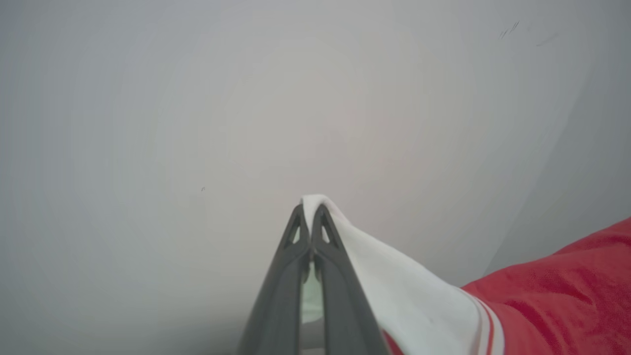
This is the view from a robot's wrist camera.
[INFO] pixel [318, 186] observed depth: 46 cm.
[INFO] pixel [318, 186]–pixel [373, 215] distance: 14 cm.
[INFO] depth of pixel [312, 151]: 43 cm.
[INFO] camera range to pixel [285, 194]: 45 cm.
